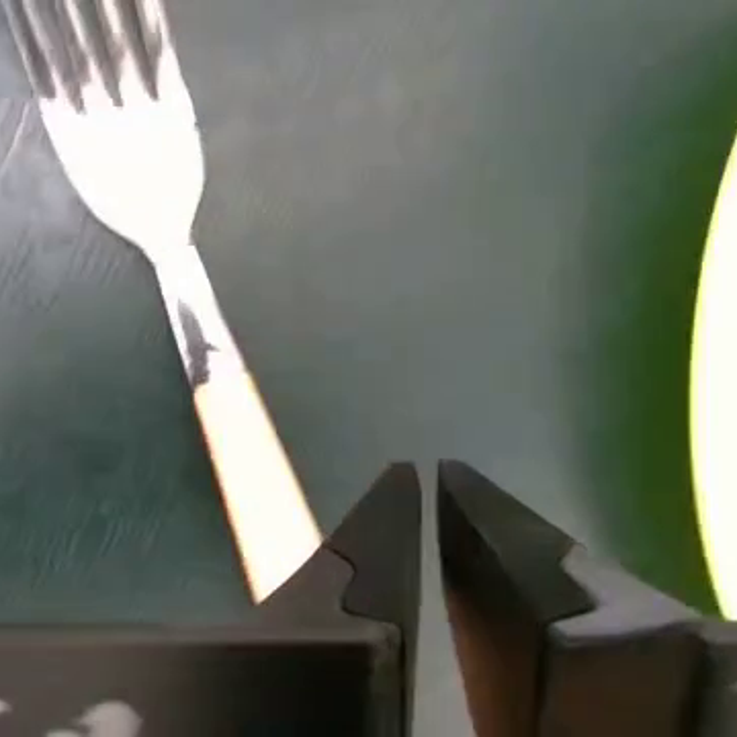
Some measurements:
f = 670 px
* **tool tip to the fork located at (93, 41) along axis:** 28 mm
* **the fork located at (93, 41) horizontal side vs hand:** left
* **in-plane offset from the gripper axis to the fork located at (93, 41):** left by 57 mm / up by 70 mm
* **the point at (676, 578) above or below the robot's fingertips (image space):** below
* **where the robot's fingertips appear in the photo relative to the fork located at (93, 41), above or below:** below
